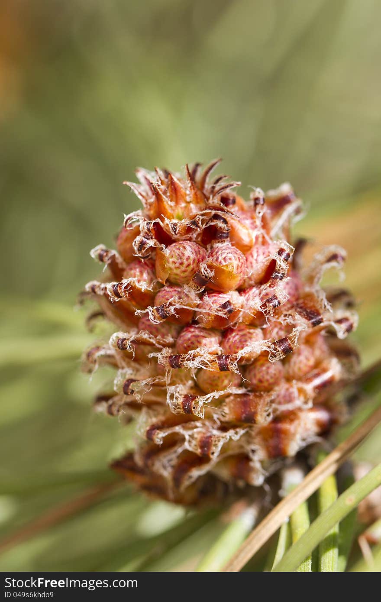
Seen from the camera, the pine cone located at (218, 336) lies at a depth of 6 cm.
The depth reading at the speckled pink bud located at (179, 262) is 6 cm.
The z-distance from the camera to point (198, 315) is 6 cm.
